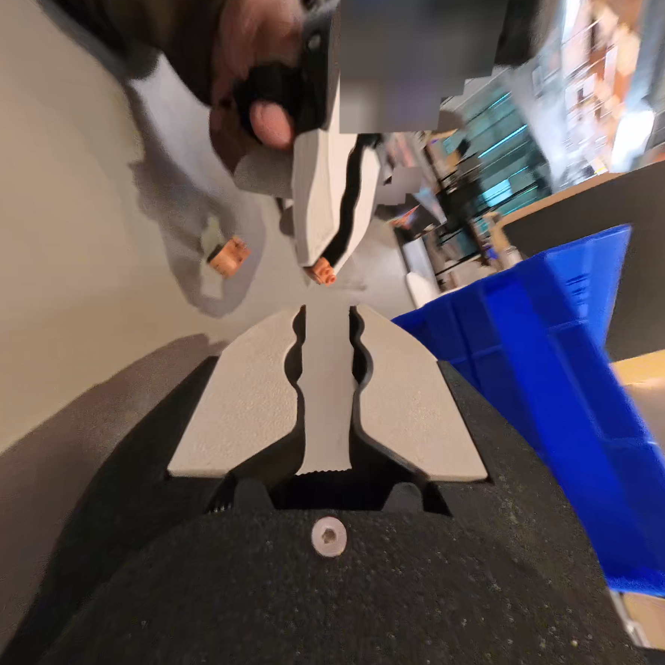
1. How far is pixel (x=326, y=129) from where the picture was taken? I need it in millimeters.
126
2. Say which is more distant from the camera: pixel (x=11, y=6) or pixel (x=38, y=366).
pixel (x=11, y=6)
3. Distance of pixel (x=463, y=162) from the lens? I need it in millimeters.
4000
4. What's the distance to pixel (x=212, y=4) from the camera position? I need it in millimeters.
162
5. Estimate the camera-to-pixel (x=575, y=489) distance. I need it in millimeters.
181
